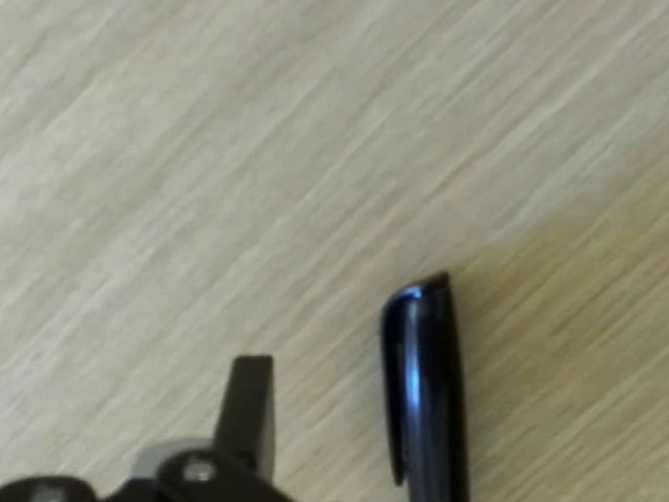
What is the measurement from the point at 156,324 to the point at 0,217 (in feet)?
0.127

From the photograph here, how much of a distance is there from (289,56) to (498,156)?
46 millimetres

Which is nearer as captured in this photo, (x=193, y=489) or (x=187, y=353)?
(x=193, y=489)

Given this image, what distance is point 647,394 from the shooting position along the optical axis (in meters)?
0.180

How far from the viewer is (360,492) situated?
187 mm

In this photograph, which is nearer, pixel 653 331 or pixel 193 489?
pixel 193 489

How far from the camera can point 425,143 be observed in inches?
6.77

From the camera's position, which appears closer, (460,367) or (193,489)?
(193,489)

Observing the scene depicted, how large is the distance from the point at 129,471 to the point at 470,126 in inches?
4.16

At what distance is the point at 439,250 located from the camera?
0.176 meters

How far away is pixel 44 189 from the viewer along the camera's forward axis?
0.583 ft

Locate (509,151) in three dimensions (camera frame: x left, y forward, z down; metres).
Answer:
(-0.035, 0.171, -0.020)

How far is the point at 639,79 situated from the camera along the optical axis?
168 mm

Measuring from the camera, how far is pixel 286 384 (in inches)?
7.22

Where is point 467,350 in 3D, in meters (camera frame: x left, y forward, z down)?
(-0.028, 0.180, 0.021)

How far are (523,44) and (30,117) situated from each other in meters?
0.099

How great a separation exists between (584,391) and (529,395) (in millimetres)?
12

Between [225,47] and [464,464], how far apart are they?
9.8 cm

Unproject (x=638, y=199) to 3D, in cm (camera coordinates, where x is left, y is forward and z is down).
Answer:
(-6.2, 17.2, -1.0)

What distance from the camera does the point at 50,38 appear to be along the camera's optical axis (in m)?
0.172

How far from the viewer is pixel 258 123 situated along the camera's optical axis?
0.567 ft
